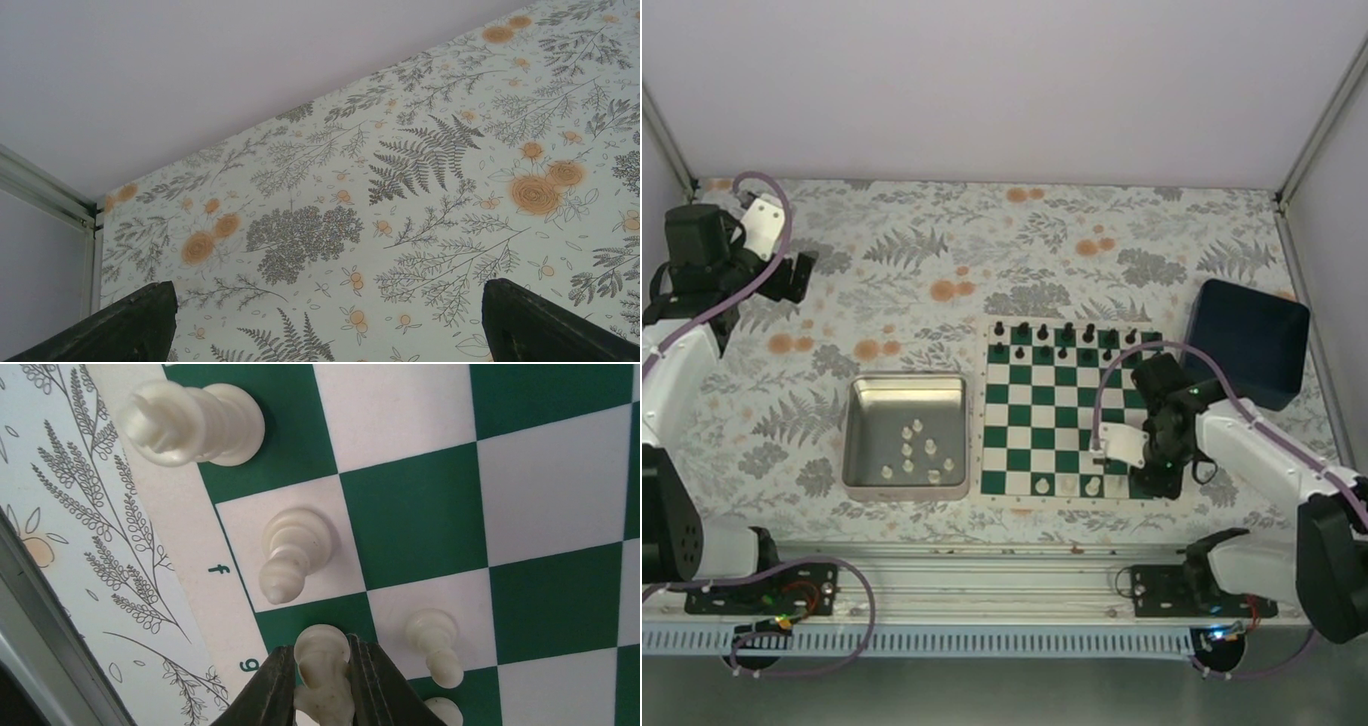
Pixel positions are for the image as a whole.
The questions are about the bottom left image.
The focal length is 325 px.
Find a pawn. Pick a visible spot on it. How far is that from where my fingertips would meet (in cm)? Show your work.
Where the fingertips would meet: at (328, 662), depth: about 9.5 cm
Pawn: at (434, 639), depth: about 9.7 cm
Ahead = object depth - fingertip depth = 9.7 - 9.5 = 0.2 cm
Right of the fingertips: about 3.2 cm
Down from the fingertips: about -0.7 cm
Distance = sqrt(ahead^2 + right^2 + down^2) = sqrt(0.2^2 + 3.2^2 + (-0.7)^2) = 3.3 cm
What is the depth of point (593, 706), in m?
0.112
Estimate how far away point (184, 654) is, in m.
0.115
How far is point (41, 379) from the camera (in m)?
0.086
